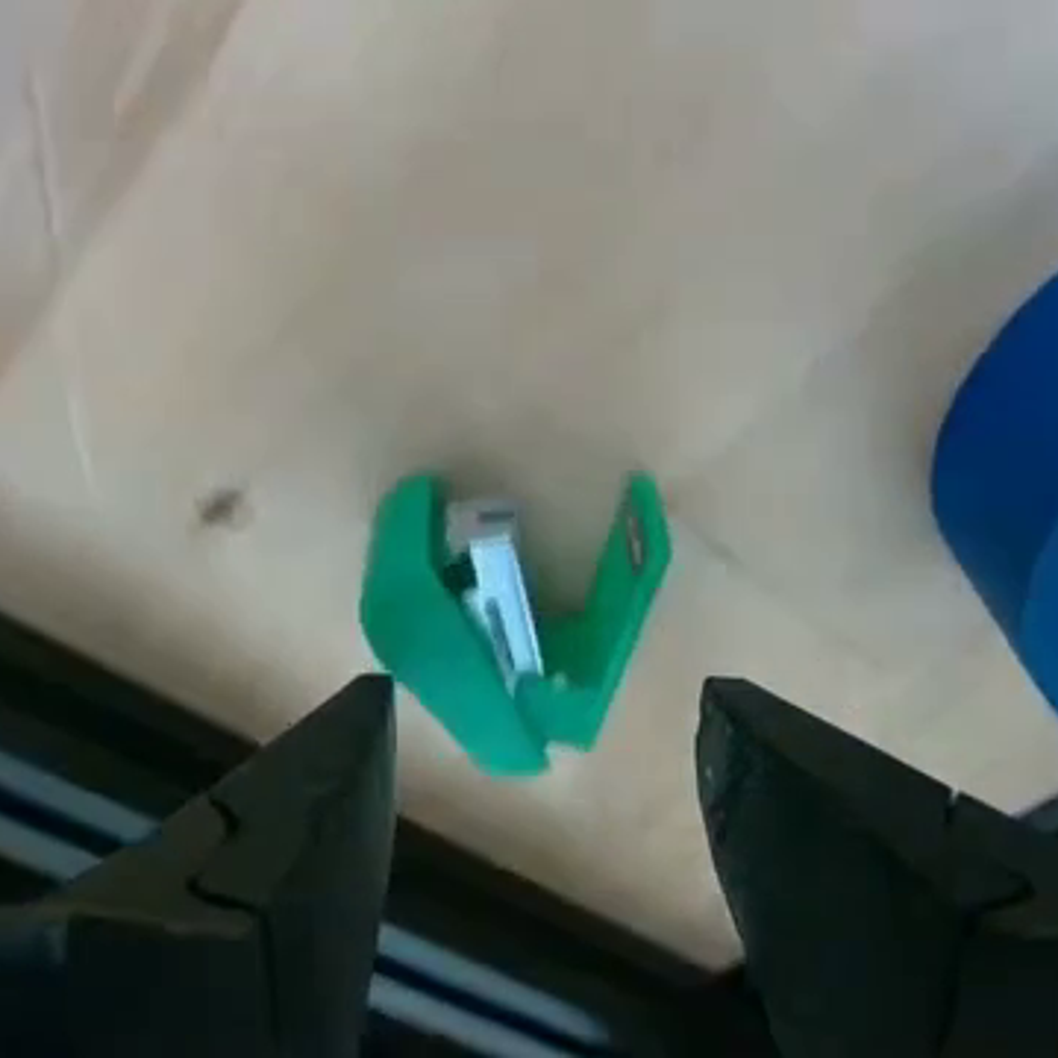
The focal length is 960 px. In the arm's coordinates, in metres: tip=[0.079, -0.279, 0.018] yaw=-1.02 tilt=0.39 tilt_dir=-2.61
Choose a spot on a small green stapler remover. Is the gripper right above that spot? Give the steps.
Small green stapler remover: pixel (515, 615)
Going straight down, the gripper lands at: (536, 658)
Offset right in the image ≈ -0.003 m
Offset up in the image ≈ 0.005 m
Image right, in the arm's axes = (cos(yaw), sin(yaw)) = (cos(-1.02), sin(-1.02)) = (0.523, -0.852)
Image up, in the arm's axes = (-sin(yaw), cos(yaw)) = (0.852, 0.523)
Move = offset right * image right + offset up * image up = -0.003 * (0.523, -0.852) + 0.005 * (0.852, 0.523) = (0.003, 0.005) m
Goal = tip + move = (0.079, -0.279) + (0.003, 0.005) = (0.082, -0.274) m
Distance to move = sqrt(0.003^2 + 0.005^2) = 0.006 m
Lined up (within 0.02 m)? 0.006 < 0.02, so yes
